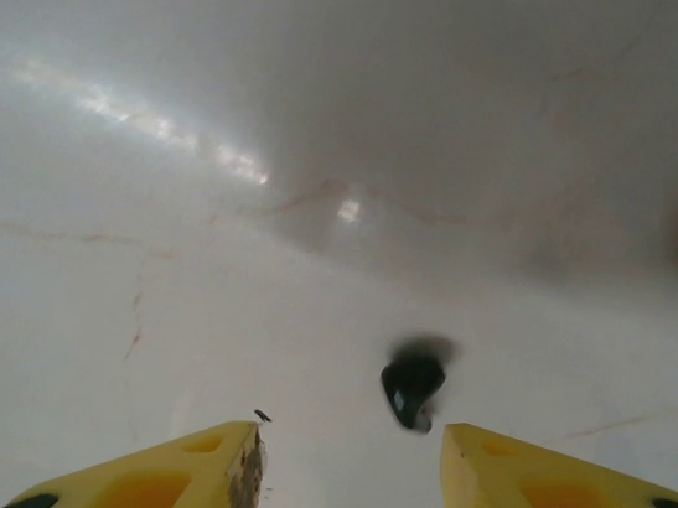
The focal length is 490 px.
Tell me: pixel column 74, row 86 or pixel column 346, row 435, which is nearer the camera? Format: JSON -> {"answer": "pixel column 74, row 86"}
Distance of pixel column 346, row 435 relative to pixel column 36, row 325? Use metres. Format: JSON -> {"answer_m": 0.10}
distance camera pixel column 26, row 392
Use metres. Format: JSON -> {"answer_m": 0.16}
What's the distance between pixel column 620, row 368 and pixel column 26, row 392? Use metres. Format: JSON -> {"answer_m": 0.18}
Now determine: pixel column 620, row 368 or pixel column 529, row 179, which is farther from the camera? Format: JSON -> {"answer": "pixel column 620, row 368"}
